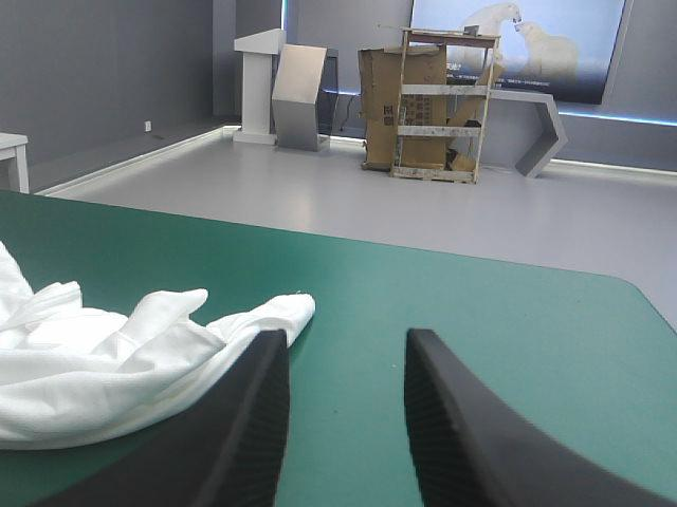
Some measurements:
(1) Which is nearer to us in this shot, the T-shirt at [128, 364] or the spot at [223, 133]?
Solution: the T-shirt at [128, 364]
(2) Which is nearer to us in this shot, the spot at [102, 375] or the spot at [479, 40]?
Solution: the spot at [102, 375]
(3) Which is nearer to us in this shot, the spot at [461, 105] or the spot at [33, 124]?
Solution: the spot at [33, 124]
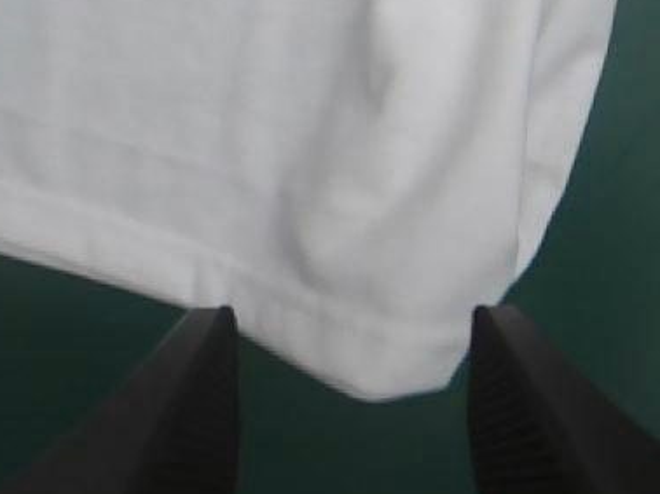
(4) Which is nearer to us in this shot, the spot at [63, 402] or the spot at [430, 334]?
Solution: the spot at [430, 334]
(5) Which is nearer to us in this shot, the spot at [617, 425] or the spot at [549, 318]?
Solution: the spot at [617, 425]
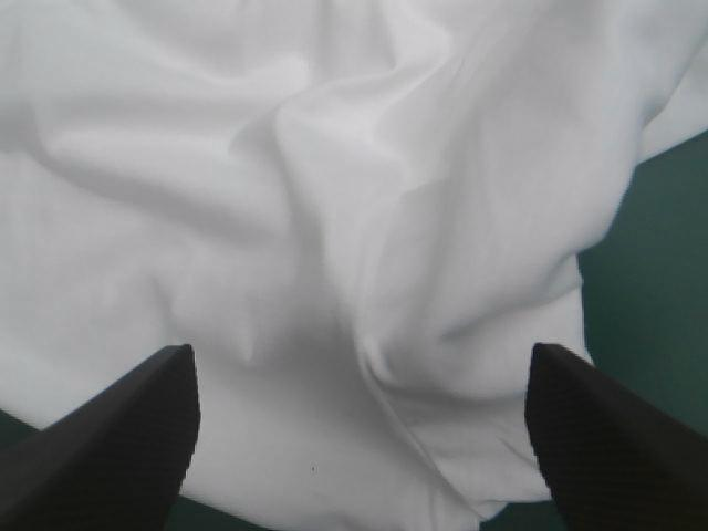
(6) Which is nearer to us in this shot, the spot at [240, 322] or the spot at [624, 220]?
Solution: the spot at [624, 220]
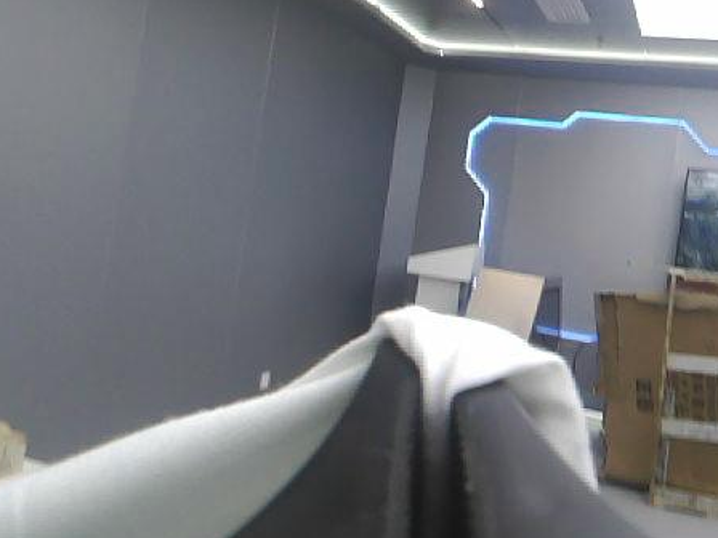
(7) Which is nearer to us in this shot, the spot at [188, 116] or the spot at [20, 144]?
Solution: the spot at [20, 144]
